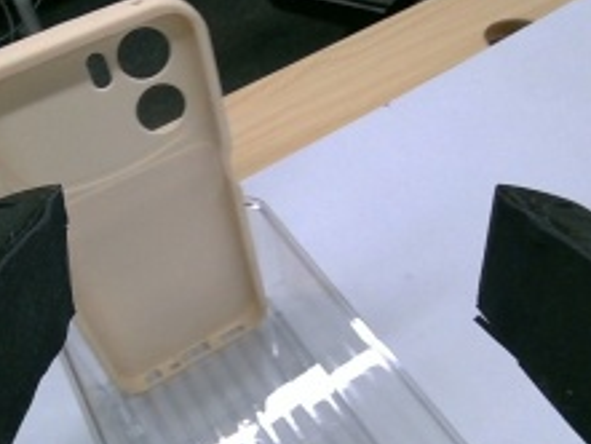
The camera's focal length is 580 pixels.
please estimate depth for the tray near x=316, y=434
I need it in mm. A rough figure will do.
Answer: about 254 millimetres
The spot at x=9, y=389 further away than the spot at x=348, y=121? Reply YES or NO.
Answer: NO
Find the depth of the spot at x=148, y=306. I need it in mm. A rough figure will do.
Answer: about 244 millimetres
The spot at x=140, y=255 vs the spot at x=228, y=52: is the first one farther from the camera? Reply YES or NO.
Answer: NO
